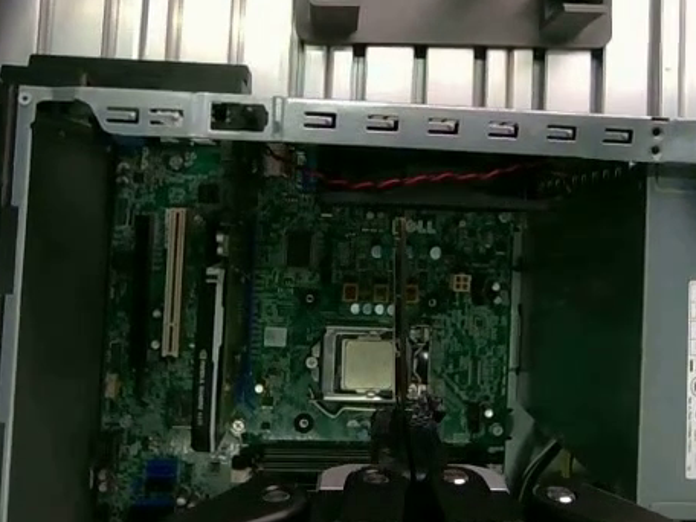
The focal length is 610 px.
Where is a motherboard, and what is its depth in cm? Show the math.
Pixel: (251, 350)
Endpoints: (106, 339), (508, 360)
Apparent size = √((508 - 106)² + (360 - 339)²) = 403 px
Real size ≈ 24.3 cm
Depth = focal length · real size / apparent size = 610 · 24.3 / 403 = 36.8 cm
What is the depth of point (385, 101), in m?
0.389
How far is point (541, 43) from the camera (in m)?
0.394
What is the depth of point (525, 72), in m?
0.397
